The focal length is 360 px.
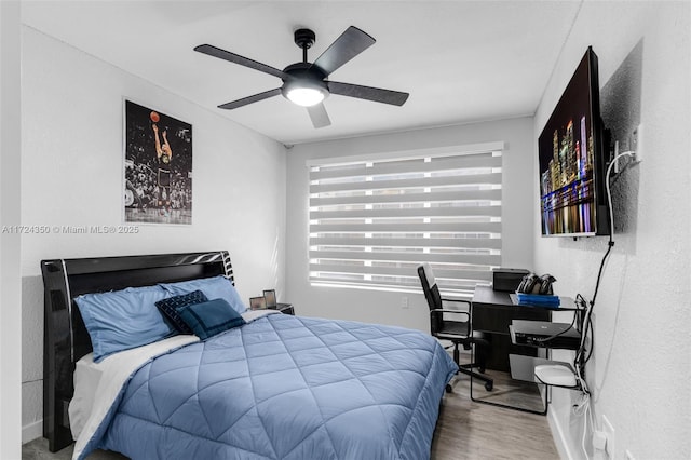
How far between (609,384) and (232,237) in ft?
11.3

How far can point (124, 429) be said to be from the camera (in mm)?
1896

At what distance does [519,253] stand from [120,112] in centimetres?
389

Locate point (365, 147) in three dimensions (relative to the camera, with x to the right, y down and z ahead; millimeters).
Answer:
(247, -1023, 4488)

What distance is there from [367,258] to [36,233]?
3.18 m

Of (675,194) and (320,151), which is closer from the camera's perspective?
(675,194)

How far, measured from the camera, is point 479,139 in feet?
13.0

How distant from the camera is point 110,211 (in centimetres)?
275

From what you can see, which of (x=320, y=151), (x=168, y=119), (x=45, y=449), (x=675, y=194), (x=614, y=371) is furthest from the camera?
(x=320, y=151)

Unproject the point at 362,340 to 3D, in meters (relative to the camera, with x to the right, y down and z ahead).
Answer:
(0.12, 0.77, 2.51)

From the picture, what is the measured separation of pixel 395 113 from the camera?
372 centimetres

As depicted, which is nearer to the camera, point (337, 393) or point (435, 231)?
point (337, 393)

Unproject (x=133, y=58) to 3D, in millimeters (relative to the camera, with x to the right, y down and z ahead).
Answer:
(-1541, -1243, 2631)

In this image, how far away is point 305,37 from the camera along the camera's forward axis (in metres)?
2.25

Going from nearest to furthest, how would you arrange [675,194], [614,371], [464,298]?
[675,194] < [614,371] < [464,298]

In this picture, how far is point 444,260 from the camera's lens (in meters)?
4.13

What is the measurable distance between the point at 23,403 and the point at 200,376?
1326 millimetres

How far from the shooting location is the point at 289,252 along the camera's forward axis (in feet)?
16.1

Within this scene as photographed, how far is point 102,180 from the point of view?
2.68m

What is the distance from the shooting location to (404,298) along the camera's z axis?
429cm

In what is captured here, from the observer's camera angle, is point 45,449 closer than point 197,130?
Yes

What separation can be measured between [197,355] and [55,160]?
63.3 inches

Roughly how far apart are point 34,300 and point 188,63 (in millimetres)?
1904
